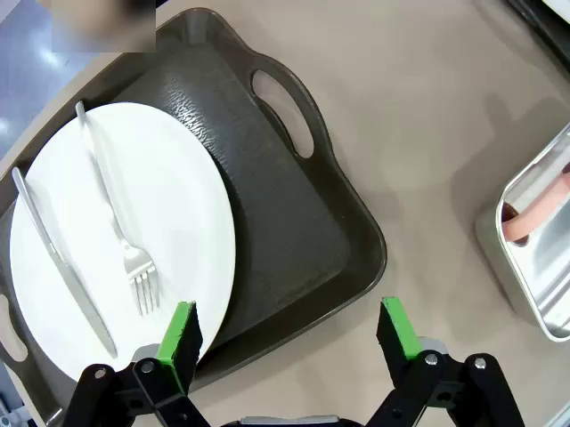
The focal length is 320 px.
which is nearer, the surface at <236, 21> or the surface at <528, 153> the surface at <528, 153>
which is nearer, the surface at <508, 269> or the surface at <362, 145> the surface at <508, 269>
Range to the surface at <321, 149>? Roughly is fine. I'd estimate 0.23 m.
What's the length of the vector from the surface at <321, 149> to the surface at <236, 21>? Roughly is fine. Straight line: 0.16 m.
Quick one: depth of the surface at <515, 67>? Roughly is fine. Depth: 0.23 m.
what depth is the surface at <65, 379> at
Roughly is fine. Estimated at 0.25 m.
